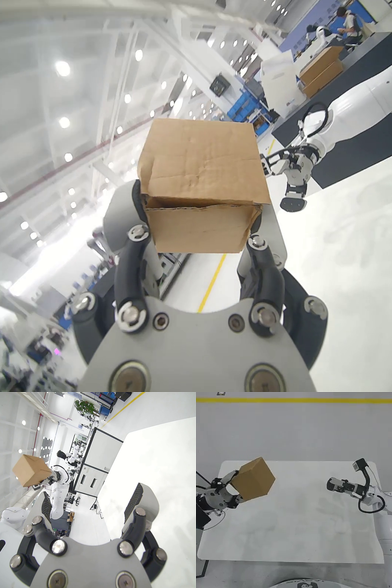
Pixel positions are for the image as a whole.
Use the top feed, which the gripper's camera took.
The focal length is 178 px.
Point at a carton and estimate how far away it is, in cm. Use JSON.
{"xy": [201, 184], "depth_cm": 10.2}
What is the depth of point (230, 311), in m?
0.062
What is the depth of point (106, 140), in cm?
770.8
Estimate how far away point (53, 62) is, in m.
4.940
